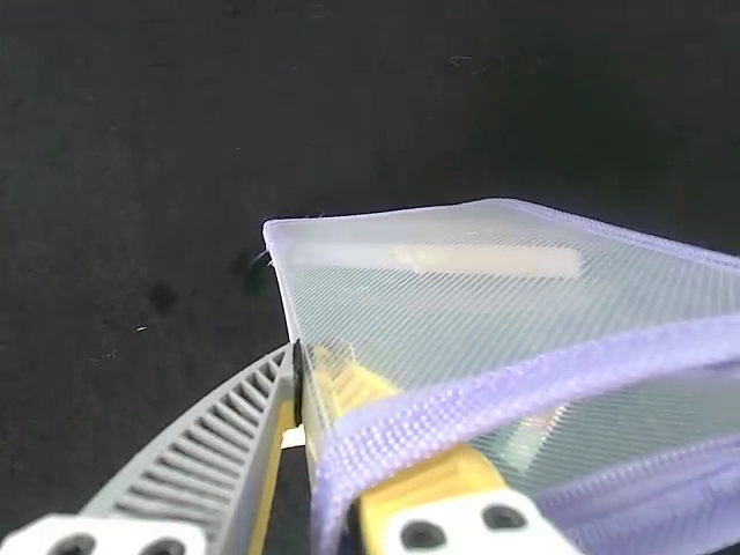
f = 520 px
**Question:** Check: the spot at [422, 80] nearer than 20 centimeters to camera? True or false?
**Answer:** False.

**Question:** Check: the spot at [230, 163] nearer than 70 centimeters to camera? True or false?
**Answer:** True.

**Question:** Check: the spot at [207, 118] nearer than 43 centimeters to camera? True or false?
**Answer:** True.

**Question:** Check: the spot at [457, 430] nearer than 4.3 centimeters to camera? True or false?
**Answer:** False.

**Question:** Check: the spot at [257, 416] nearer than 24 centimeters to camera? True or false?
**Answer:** True.

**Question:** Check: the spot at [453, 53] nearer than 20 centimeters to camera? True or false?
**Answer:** False.

